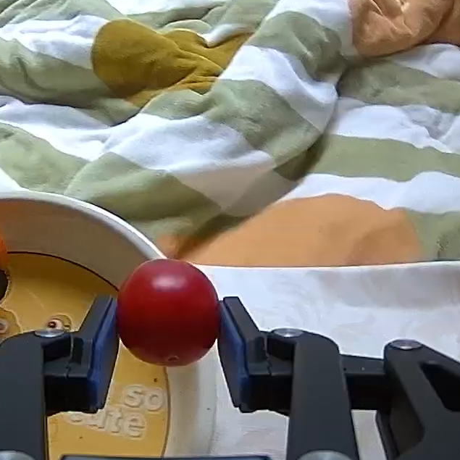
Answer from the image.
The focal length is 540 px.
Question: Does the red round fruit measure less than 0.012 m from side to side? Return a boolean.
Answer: False

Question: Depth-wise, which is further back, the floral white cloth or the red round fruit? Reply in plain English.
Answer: Looks like the floral white cloth.

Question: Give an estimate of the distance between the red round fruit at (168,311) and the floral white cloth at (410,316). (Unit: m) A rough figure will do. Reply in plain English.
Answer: I get 0.15 m.

